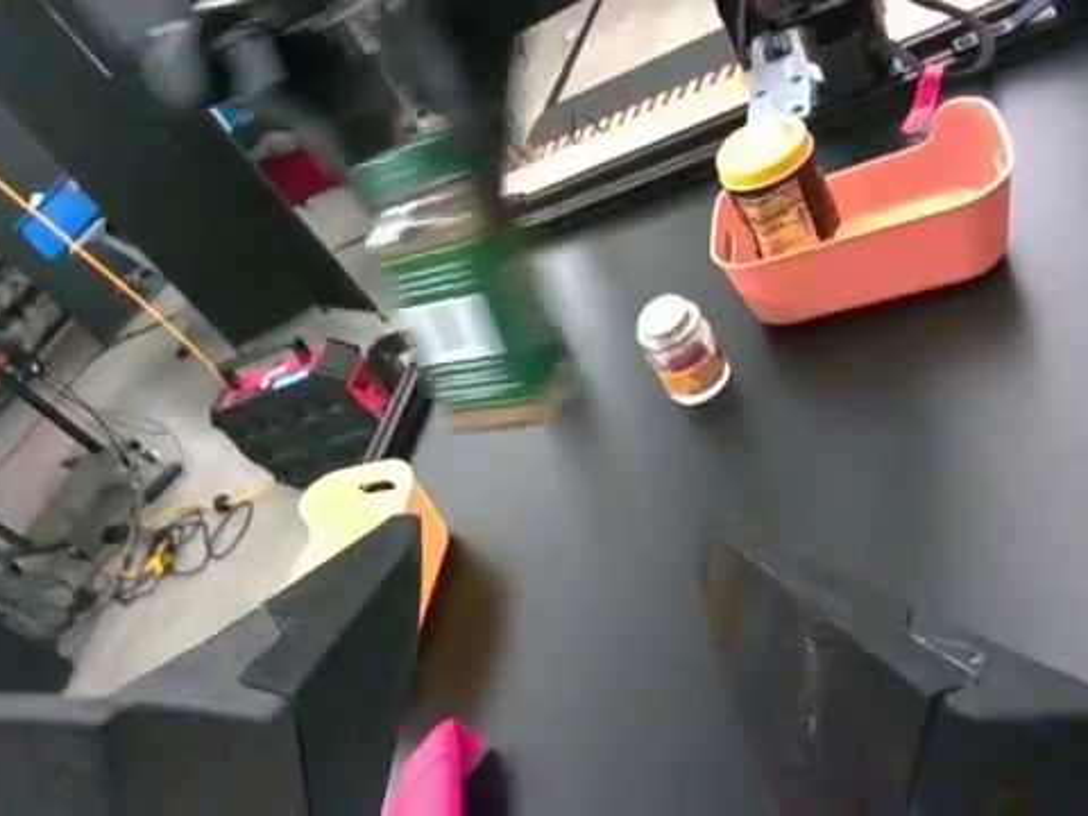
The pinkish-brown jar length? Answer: Roughly 7.0 cm.
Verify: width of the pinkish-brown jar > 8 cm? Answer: Nope.
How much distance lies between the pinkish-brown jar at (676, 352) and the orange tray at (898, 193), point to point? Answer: Roughly 17.4 cm.
